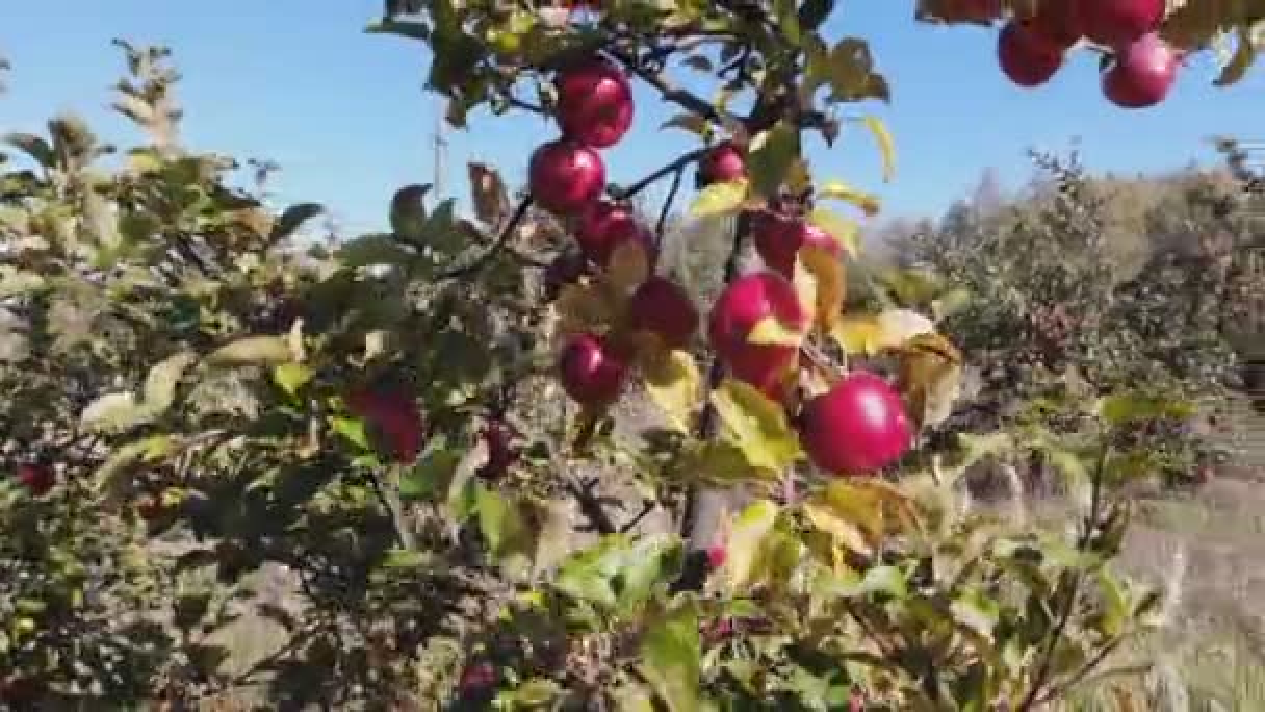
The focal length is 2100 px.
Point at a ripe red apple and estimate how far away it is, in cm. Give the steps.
Pixel: (745, 319)
Edge pixels: (754, 273), (758, 388)
Size in pixels = √((758 − 754)² + (388 − 273)²) = 115 px
Physical size ≈ 7.2 cm
Depth = focal length × physical size / size in pixels = 2100 × 7.2 / 115 = 131.5 cm
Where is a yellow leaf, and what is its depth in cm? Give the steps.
Pixel: (931, 377)
Edge pixels: (928, 334), (931, 425)
Size in pixels = √((931 − 928)² + (425 − 334)²) = 91 px
Physical size ≈ 6.1 cm
Depth = focal length × physical size / size in pixels = 2100 × 6.1 / 91 = 140.8 cm
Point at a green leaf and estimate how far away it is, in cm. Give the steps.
Pixel: (1143, 409)
Edge pixels: (1097, 409), (1195, 409)
Size in pixels = 1195 − 1097 = 98 px
Physical size ≈ 6.5 cm
Depth = focal length × physical size / size in pixels = 2100 × 6.5 / 98 = 139.3 cm
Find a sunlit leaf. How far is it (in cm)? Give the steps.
Pixel: (756, 425)
Edge pixels: (720, 386), (789, 463)
Size in pixels = √((789 − 720)² + (463 − 386)²) = 103 px
Physical size ≈ 6.3 cm
Depth = focal length × physical size / size in pixels = 2100 × 6.3 / 103 = 128.4 cm
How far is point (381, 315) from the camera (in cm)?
151.7
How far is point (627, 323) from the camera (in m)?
1.419
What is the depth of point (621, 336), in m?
1.424
